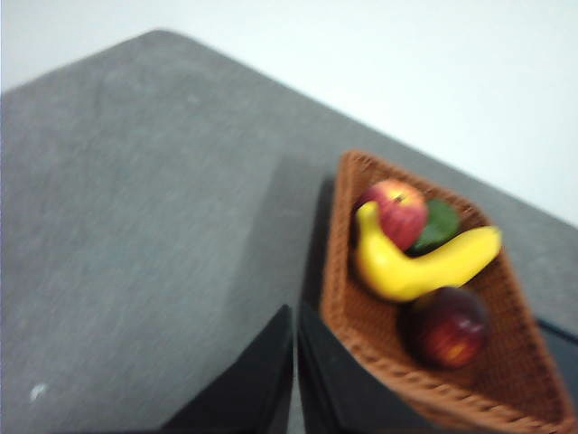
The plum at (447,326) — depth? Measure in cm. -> About 30.9 centimeters
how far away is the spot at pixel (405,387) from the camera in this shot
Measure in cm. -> About 24.5 centimeters
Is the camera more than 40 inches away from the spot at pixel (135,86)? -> No
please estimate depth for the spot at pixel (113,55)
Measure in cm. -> About 53.6 centimeters
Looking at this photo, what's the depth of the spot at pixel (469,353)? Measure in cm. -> About 30.6 centimeters
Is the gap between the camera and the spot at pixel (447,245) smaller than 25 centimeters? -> No
